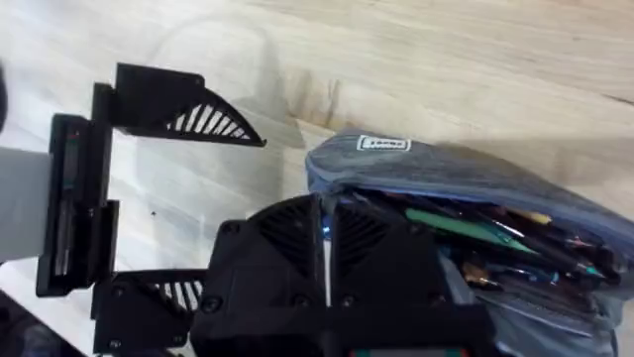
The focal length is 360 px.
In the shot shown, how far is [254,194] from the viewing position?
36.0 centimetres

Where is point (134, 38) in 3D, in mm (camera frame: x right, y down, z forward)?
(-215, -156, 416)

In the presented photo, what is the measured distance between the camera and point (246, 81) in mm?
365

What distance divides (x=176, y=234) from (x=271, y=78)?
19.6cm

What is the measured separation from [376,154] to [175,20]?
0.972 ft

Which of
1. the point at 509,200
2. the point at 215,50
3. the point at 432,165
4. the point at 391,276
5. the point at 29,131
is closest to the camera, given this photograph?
the point at 391,276

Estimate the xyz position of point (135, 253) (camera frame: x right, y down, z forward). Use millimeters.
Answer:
(-212, 91, 412)

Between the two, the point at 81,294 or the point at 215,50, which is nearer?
the point at 215,50

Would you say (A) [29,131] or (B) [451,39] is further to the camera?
(A) [29,131]

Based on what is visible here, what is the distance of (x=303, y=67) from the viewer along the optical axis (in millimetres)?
344

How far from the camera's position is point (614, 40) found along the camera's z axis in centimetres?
26.1

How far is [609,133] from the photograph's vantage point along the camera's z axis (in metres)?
0.261

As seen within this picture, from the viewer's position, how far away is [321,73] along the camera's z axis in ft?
1.108

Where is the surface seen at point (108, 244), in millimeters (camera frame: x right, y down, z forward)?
(-134, 44, 227)

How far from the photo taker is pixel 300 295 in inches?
4.63

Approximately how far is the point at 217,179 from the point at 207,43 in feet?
0.475

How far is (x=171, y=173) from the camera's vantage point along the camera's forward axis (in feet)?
1.297

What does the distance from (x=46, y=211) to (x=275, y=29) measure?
251mm

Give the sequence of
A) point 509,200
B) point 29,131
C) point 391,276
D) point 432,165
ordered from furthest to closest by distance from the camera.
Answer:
point 29,131 → point 432,165 → point 509,200 → point 391,276

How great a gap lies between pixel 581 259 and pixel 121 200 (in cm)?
43.8

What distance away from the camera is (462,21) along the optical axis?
0.973 ft

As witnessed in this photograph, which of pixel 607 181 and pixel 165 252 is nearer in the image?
pixel 607 181

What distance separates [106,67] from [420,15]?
0.361 metres
